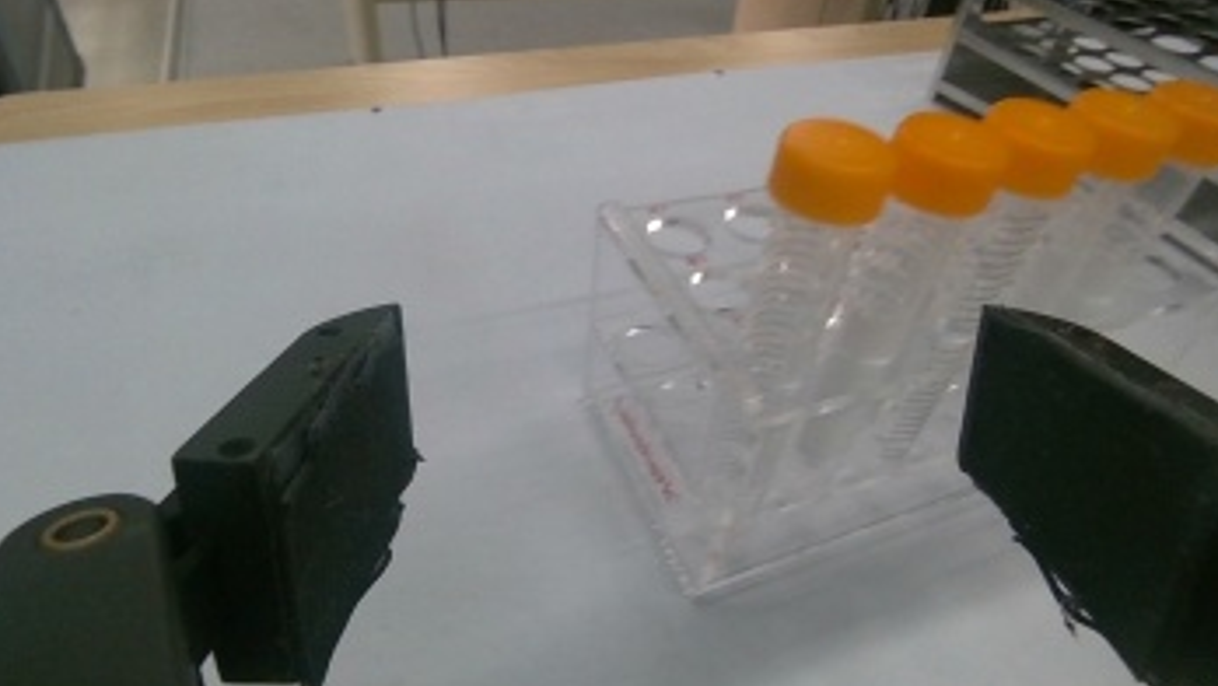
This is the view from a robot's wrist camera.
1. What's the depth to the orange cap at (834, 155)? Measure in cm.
13.0
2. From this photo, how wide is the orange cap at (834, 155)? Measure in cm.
1.9
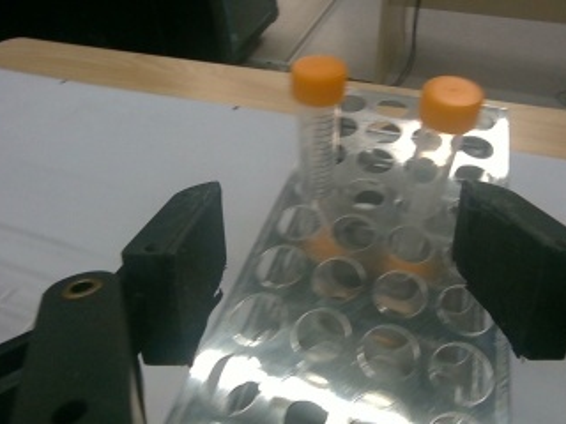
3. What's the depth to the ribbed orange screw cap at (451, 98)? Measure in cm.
12.7
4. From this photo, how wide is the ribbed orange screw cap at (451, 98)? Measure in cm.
1.9
